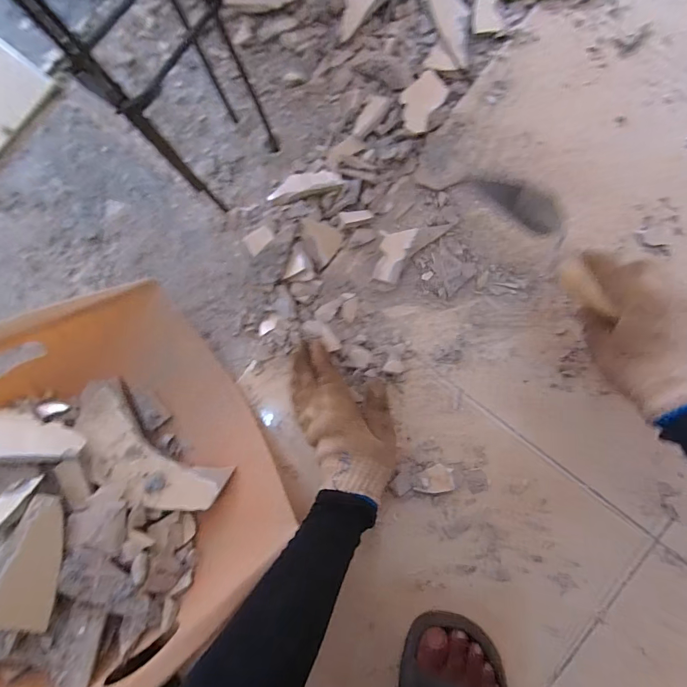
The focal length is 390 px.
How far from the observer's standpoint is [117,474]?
45.9 cm

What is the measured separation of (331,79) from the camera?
54.1 cm

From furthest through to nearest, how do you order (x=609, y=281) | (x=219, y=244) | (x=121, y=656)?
(x=219, y=244)
(x=121, y=656)
(x=609, y=281)

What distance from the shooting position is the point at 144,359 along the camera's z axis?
1.707ft

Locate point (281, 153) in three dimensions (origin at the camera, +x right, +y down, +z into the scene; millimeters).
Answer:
(-86, -262, 545)

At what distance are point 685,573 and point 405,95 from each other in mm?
652

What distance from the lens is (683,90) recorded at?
0.485 meters

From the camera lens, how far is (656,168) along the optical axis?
48.4cm

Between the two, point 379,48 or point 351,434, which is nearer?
point 351,434

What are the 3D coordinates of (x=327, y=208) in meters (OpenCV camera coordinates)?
(-0.020, -0.175, 0.512)

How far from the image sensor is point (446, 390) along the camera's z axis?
0.480 m

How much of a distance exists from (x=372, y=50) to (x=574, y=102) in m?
0.276

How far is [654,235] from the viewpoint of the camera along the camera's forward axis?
0.474 metres

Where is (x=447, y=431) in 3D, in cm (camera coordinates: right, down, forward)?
(12.6, 10.6, 47.6)

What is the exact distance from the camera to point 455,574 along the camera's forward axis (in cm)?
46.1

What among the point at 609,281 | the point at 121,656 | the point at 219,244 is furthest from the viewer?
the point at 219,244

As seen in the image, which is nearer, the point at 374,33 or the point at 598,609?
the point at 598,609

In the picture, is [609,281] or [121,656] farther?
[121,656]

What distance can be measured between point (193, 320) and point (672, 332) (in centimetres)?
50.7

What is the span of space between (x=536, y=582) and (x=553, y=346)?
273 mm

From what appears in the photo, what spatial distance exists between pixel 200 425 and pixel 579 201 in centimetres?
55.3

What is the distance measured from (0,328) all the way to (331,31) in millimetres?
571

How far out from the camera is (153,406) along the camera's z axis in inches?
20.05
